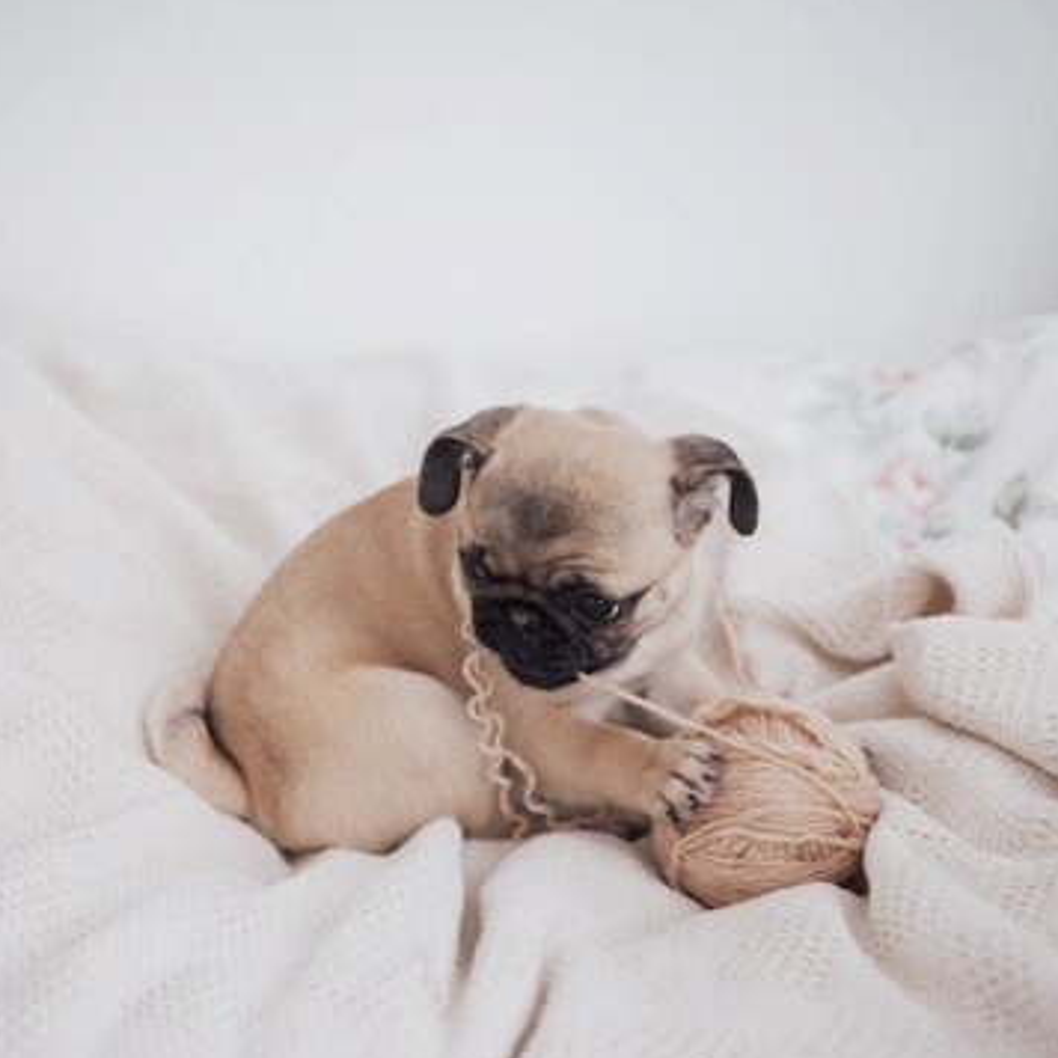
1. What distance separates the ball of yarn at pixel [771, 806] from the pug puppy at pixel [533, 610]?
About 11.1 centimeters.
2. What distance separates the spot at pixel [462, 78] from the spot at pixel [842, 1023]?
About 54.5 centimeters.
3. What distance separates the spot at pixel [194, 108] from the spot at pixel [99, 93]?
About 5.0 centimeters.
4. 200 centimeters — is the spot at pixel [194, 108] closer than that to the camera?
yes
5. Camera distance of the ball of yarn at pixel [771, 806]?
I'd say 43.1 centimeters.
